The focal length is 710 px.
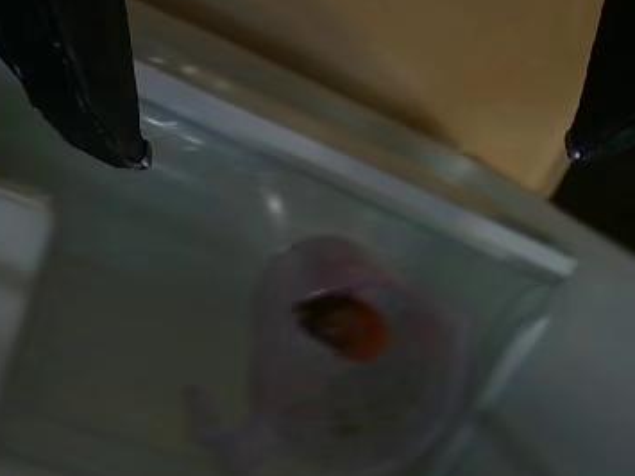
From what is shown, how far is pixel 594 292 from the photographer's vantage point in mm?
453

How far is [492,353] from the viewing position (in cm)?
49.6

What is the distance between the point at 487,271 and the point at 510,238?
3.1 cm

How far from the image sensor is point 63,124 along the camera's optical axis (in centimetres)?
9.0

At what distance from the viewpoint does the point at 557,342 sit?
1.538ft

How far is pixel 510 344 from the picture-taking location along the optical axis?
1.614 ft

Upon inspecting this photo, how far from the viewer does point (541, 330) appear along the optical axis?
1.592 ft

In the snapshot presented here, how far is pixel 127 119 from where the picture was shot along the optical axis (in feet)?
0.331

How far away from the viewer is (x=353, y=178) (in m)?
0.409

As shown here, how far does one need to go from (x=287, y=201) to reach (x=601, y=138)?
336 millimetres

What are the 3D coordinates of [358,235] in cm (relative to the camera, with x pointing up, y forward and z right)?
(0.1, 44.2, 2.5)

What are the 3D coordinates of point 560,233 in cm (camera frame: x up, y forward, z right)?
(0.3, 50.1, 16.9)

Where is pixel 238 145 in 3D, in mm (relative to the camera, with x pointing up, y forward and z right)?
(53, 407, -46)

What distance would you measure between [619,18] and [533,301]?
406 millimetres

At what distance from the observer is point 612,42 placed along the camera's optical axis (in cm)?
9.8
